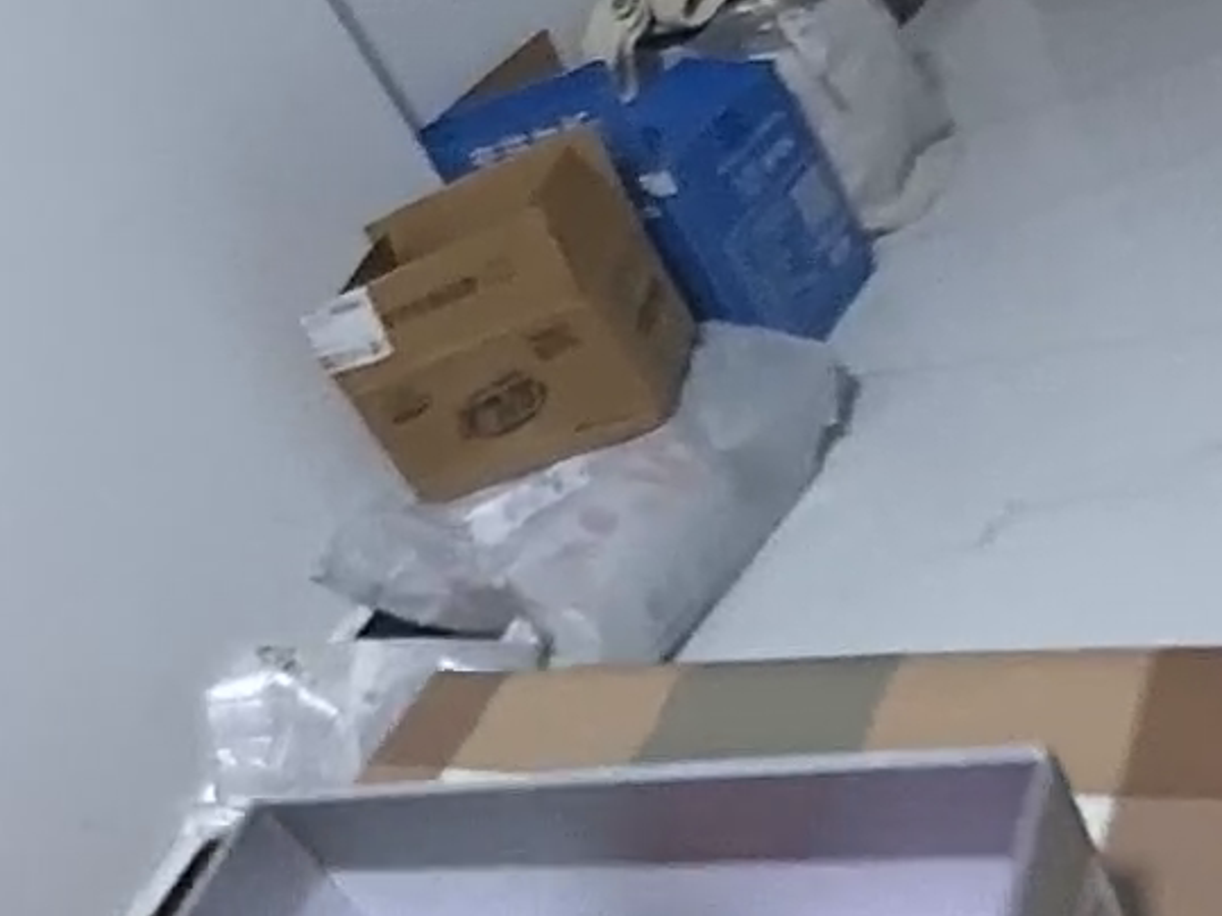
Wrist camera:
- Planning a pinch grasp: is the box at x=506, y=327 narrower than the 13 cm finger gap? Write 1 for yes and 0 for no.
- 0
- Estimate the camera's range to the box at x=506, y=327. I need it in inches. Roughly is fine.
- approx. 43 in
